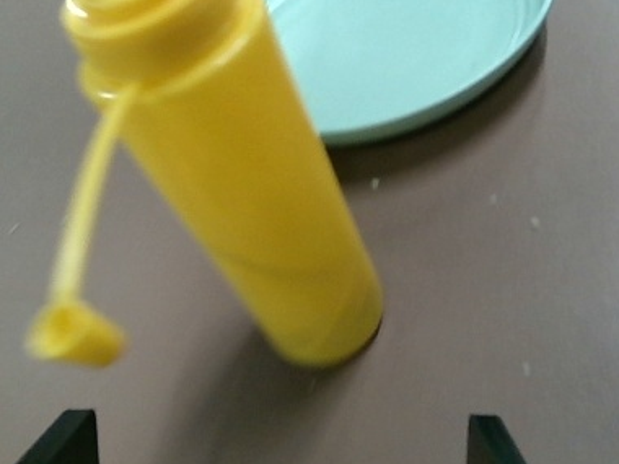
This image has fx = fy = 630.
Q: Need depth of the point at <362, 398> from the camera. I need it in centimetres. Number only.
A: 22.4
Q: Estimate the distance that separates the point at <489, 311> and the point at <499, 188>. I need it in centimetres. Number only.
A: 5.7
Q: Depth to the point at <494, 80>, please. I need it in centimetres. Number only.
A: 27.1
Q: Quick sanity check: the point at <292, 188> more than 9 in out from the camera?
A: no
